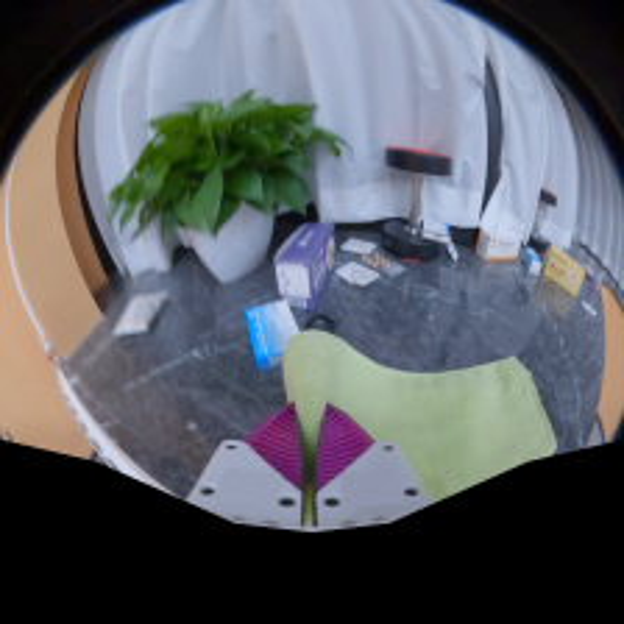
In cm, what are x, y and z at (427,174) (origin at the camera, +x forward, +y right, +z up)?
(41.2, 24.3, 28.9)

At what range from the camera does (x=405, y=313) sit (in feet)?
1.335

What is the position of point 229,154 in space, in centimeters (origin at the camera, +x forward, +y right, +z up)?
(29.2, -12.2, 23.2)

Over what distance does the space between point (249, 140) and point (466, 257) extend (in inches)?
23.05

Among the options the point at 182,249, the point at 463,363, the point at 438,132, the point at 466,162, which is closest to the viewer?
the point at 463,363

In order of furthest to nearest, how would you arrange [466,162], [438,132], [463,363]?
[466,162], [438,132], [463,363]

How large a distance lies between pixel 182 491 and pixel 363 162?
2.354 feet

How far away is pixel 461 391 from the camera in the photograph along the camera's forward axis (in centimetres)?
25.0

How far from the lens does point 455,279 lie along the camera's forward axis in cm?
47.7

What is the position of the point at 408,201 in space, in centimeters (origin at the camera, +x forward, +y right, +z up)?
(58.6, 26.3, 30.0)

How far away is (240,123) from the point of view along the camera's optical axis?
11.53 inches

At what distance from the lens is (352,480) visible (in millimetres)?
76

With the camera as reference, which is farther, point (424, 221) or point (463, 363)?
point (424, 221)

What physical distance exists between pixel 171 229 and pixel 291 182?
0.763 feet

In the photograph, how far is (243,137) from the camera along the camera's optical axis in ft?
0.948

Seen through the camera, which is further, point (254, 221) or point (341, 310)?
point (254, 221)

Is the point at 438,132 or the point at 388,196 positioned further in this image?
the point at 388,196

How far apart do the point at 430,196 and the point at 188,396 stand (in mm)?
707

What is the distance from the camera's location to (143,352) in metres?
0.370

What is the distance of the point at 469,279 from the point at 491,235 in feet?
0.623

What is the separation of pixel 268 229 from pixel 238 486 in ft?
1.725

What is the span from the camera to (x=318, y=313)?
1.303 feet

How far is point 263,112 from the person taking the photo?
30.6 centimetres
